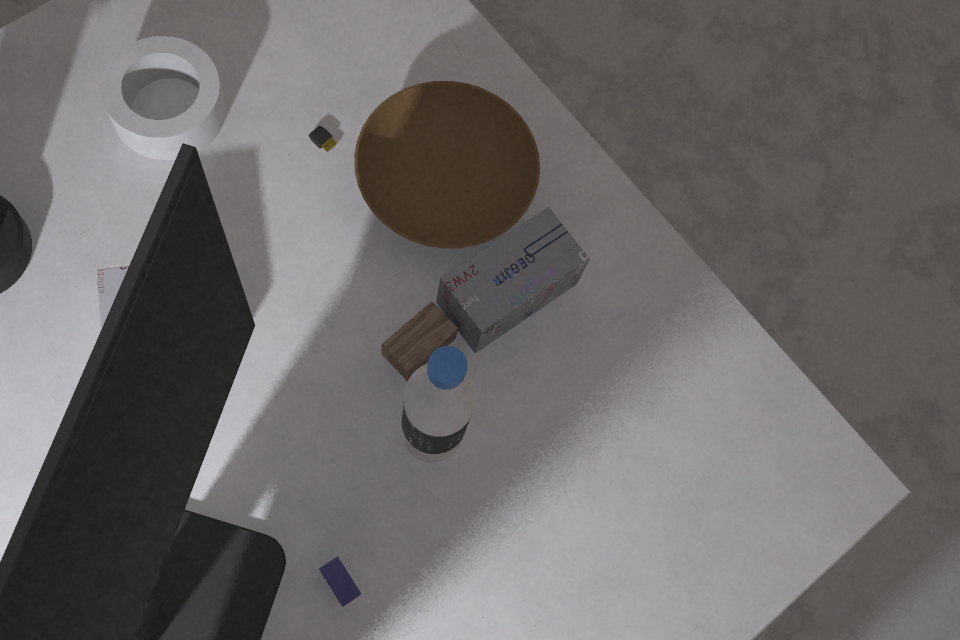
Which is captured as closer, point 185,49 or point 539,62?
point 185,49

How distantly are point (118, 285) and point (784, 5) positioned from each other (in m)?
1.736

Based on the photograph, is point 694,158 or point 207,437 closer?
point 207,437

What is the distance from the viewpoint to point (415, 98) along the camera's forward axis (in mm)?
1104

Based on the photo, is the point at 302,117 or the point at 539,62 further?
the point at 539,62

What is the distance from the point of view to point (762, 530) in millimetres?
1025

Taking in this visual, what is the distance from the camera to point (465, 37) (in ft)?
3.833

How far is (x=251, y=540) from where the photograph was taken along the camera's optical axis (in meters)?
0.968

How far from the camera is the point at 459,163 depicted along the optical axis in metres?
1.115

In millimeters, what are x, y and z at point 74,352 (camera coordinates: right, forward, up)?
(-386, 1017, -31)

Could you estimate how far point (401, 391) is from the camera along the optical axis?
103.5 centimetres

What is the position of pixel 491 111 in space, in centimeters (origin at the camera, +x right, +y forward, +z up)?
(1.2, 111.1, 21.7)

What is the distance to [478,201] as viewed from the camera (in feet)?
3.618

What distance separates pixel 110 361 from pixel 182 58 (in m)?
0.581

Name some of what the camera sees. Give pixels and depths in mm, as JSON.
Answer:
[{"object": "bowl", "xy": [447, 164], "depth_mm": 1113}]

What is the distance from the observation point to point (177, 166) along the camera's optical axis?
1.994 ft

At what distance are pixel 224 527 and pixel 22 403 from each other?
0.226 meters

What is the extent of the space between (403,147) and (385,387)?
25.7 centimetres
